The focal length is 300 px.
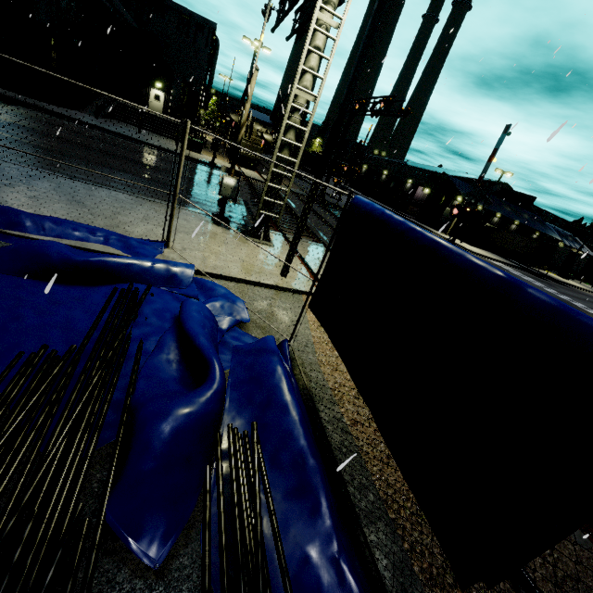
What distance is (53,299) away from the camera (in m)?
4.88

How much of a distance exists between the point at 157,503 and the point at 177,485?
0.21m

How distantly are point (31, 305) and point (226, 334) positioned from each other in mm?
3040

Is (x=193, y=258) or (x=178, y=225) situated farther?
(x=178, y=225)

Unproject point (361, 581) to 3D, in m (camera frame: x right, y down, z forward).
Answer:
(0.63, 2.76, 2.88)

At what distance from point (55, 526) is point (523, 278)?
40.5 m

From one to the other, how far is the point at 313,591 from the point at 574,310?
10.4ft

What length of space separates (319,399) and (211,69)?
71512mm

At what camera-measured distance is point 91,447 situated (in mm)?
3061

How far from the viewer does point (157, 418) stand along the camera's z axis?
316 centimetres

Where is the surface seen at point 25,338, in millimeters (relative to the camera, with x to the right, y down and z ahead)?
(-3717, 578, 4066)

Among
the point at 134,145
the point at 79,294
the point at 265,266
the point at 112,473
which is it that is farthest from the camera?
the point at 134,145

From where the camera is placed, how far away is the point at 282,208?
34.0ft

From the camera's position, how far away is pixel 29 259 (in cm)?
514

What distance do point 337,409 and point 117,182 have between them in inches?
505

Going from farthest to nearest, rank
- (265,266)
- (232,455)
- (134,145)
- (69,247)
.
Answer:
(134,145) → (265,266) → (69,247) → (232,455)

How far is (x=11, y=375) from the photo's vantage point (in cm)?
356

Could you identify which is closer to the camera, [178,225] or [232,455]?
[232,455]

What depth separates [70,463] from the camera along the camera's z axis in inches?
112

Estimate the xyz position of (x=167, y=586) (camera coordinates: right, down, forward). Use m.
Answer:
(-1.09, 2.45, 2.50)

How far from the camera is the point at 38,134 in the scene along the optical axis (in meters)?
14.7

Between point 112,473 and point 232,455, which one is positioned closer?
point 112,473

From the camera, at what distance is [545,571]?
3600mm
